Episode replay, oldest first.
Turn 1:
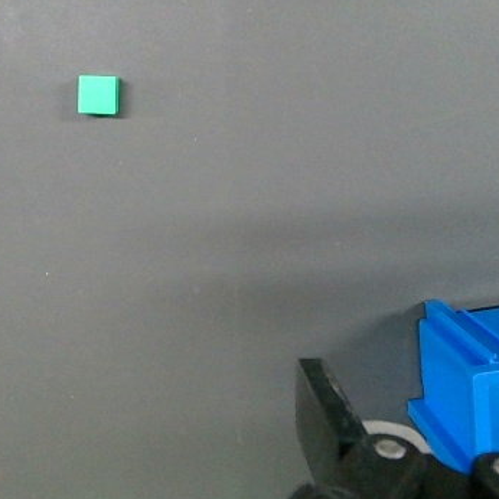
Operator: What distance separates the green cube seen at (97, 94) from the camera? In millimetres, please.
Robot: 530 millimetres
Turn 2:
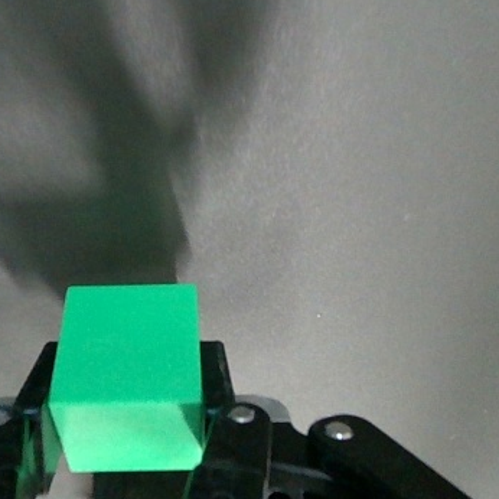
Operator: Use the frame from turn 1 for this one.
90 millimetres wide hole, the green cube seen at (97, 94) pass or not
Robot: yes
